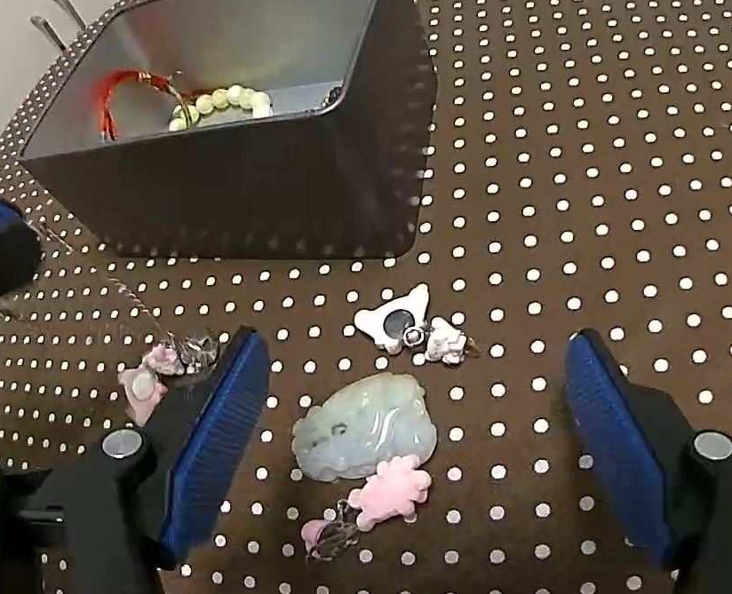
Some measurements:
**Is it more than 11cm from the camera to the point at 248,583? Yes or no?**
Yes.

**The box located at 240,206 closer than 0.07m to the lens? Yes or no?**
No.

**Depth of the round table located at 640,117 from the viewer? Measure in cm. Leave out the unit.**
17.7

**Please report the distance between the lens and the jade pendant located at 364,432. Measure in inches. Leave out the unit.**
5.9

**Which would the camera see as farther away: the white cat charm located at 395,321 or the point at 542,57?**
point at 542,57

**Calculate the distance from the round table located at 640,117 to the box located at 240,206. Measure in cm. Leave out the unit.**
14.6

